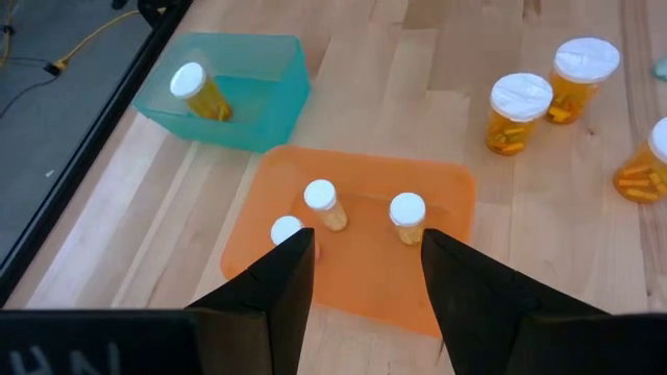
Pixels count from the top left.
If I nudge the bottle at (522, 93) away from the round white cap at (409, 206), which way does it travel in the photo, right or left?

Right.

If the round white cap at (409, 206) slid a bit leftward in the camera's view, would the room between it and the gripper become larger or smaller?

Smaller.

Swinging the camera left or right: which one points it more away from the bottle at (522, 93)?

Left.

